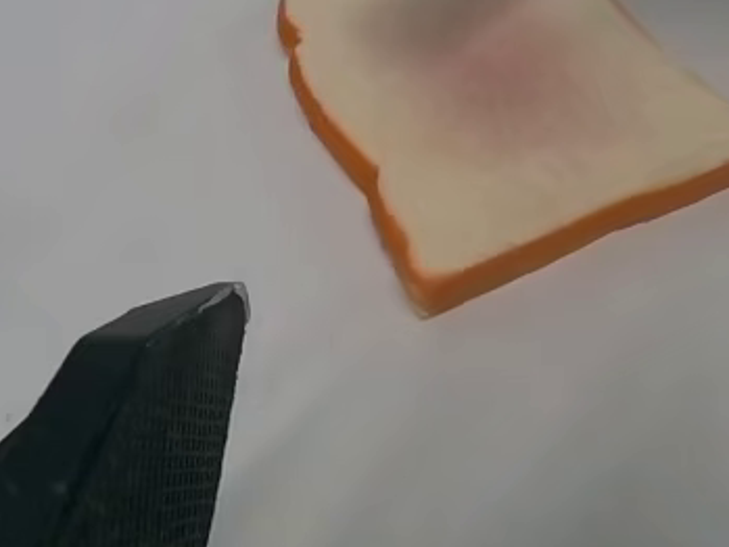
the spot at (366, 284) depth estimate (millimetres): 199
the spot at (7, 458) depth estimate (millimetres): 68
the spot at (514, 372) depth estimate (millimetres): 182
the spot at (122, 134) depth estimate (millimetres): 234
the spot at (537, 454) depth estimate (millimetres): 168
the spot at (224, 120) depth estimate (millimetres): 237
